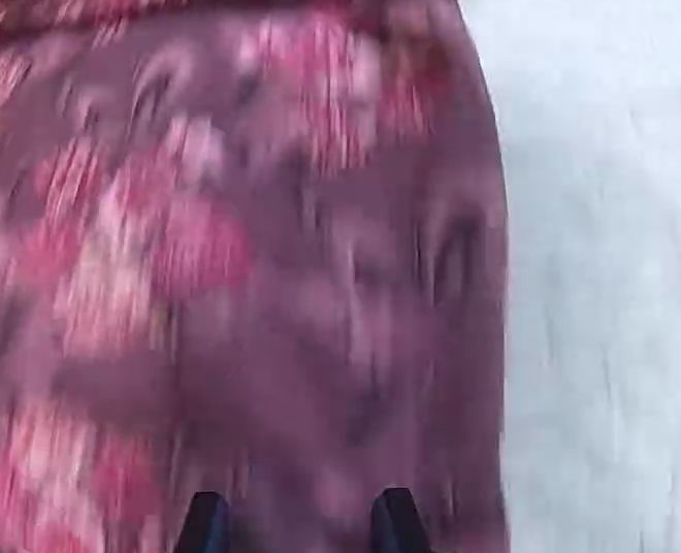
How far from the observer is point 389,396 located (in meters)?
0.13

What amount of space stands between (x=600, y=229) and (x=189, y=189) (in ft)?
0.33

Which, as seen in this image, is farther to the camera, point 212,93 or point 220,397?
point 212,93

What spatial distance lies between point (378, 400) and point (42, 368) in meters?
0.08

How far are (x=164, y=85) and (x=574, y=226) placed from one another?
117 millimetres

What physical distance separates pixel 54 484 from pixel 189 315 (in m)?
0.05

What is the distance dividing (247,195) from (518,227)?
0.06 meters

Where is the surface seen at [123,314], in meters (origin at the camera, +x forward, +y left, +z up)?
(0.144, 0.051, -0.008)

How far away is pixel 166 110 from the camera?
0.550 feet

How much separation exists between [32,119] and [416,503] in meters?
0.16

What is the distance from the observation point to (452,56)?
15.4 cm

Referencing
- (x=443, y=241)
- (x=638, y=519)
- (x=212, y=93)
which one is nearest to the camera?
(x=638, y=519)

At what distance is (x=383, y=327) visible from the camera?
13.2cm

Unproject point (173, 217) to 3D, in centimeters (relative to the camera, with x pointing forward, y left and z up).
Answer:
(15.3, 4.1, 1.5)

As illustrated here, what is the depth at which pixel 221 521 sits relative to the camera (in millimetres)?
106

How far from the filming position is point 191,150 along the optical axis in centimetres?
16.0

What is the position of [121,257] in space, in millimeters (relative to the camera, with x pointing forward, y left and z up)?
(151, 54, 5)

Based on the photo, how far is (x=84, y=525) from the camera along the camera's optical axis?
0.13 metres

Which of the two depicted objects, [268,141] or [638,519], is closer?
[638,519]

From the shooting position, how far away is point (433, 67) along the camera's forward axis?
15.5 centimetres

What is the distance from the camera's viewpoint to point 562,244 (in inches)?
5.36

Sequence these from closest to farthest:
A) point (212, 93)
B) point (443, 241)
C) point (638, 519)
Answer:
1. point (638, 519)
2. point (443, 241)
3. point (212, 93)

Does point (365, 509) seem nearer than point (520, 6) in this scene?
Yes
